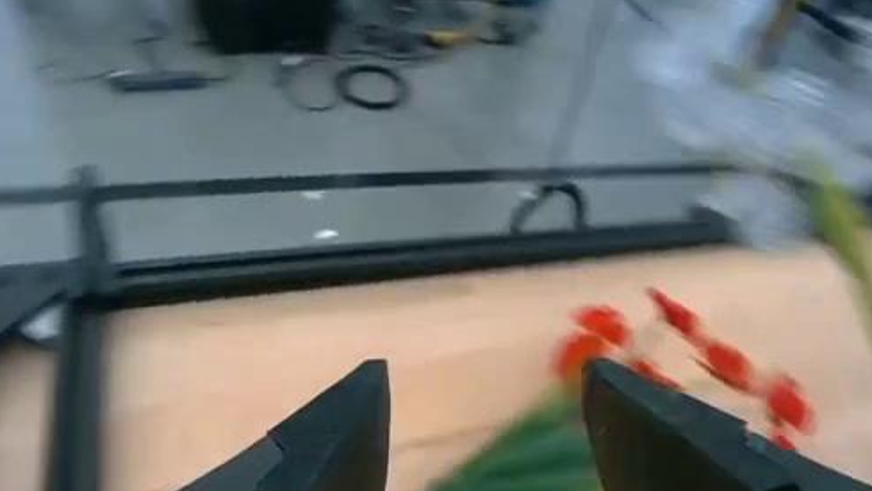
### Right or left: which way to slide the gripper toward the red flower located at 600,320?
right

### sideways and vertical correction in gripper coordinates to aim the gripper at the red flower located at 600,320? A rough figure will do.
right: 9 centimeters, down: 8 centimeters

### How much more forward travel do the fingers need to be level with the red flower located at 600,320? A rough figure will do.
23 centimeters

